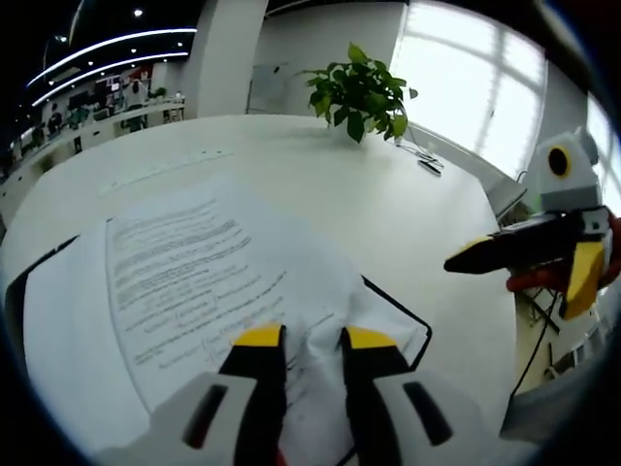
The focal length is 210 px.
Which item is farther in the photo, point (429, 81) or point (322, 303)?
point (429, 81)

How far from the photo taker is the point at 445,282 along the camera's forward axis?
199mm

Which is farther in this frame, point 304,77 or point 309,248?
point 304,77

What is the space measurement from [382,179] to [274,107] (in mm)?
2979

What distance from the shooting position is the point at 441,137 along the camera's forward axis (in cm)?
164.3

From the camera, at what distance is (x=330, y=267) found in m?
0.172

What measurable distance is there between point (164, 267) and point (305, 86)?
9.546 feet

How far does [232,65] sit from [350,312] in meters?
2.917

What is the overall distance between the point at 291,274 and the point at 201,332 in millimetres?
82

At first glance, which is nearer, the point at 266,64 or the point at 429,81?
the point at 429,81

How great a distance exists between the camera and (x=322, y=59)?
1.949m

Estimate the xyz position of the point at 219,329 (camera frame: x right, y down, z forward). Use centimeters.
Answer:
(-5.9, 6.1, 10.9)

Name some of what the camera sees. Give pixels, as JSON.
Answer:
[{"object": "white pillar", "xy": [228, 58]}]

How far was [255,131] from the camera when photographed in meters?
0.578

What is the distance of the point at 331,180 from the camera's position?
1.160ft

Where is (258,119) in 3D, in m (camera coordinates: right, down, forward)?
(-0.245, -0.508, 0.796)

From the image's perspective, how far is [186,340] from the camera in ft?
0.316

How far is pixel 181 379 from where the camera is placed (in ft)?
0.249
